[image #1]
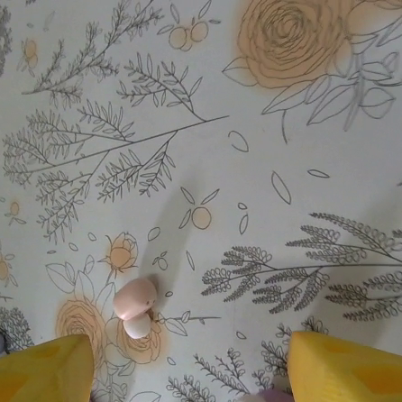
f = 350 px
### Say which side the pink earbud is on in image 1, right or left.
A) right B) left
B

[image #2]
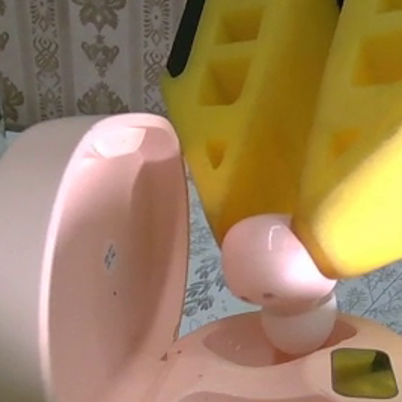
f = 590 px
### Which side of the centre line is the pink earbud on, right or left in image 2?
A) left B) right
B

